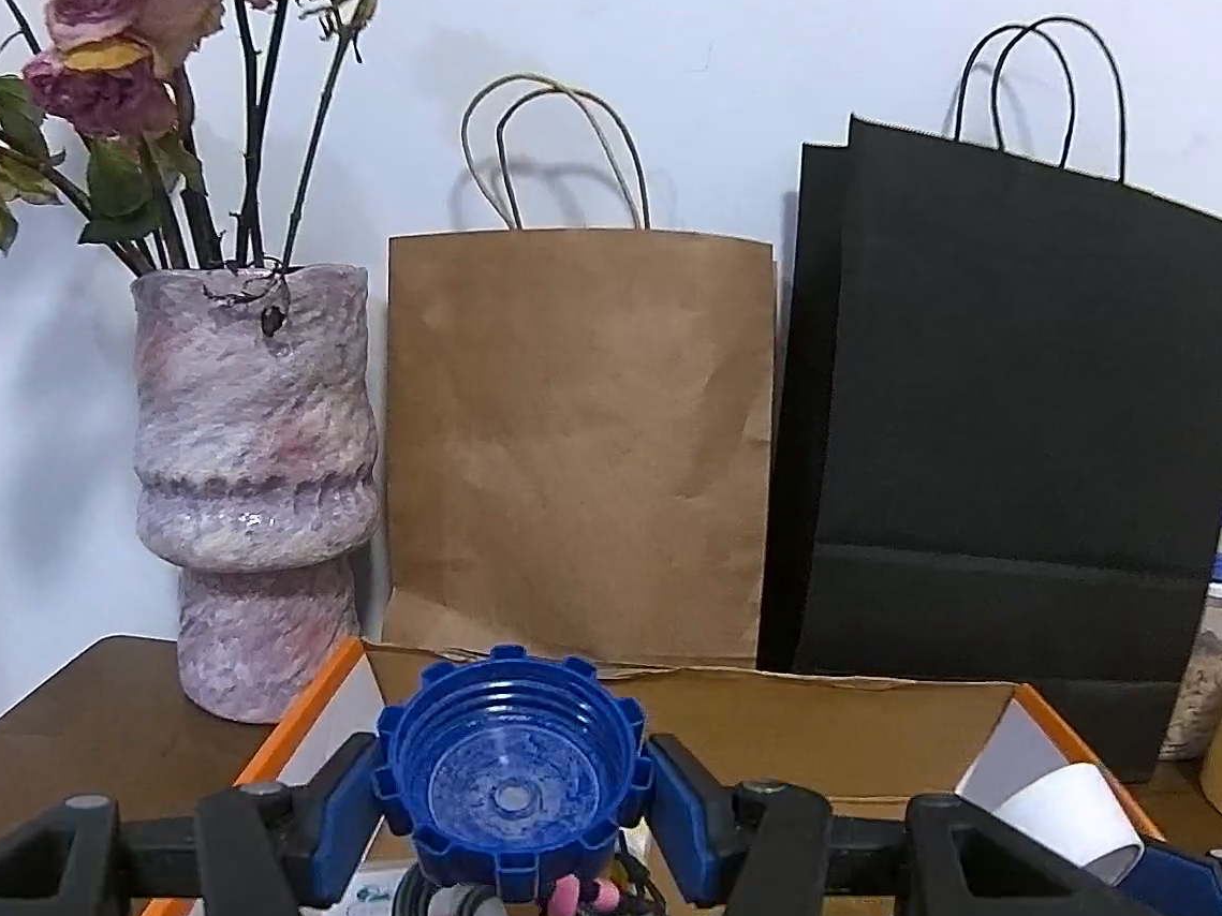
Give the depth of the brown paper bag at [576, 383] relative to the camera.
a: 15.4 inches
b: 9.0 inches
Answer:
a
Can I get the width of the blue ridged bottle cap at [511, 770]?
a: 1.9 inches
b: 0.9 inches
Answer:
a
Which sits closer to the camera, the blue ridged bottle cap at [511, 770] or the black paper bag at [1005, 427], in this frame?
a: the blue ridged bottle cap
b: the black paper bag
Answer:
a
